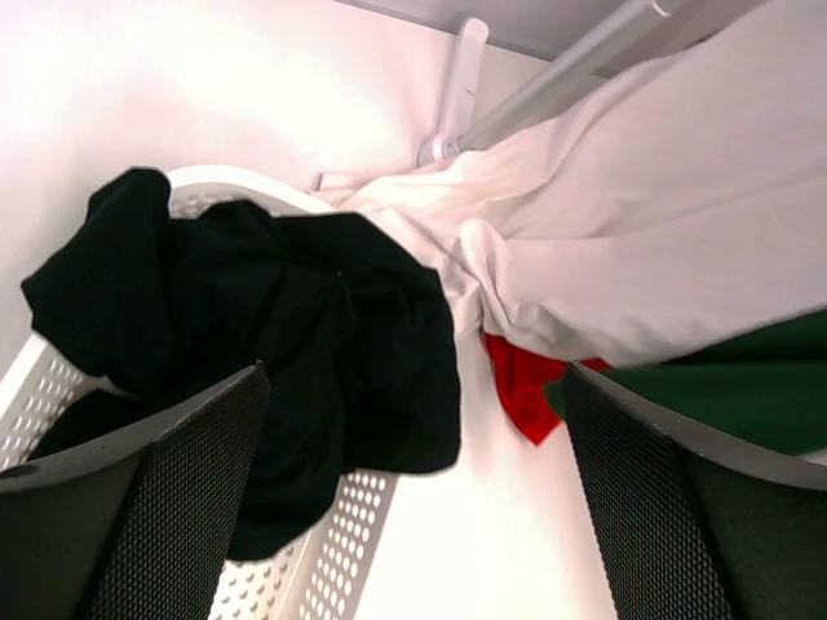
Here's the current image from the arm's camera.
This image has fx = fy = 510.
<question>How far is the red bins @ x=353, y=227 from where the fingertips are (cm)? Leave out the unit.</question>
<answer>not in frame</answer>
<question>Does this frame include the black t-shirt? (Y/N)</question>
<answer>Y</answer>
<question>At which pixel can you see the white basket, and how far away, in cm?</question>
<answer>x=323, y=556, 38.0 centimetres</answer>
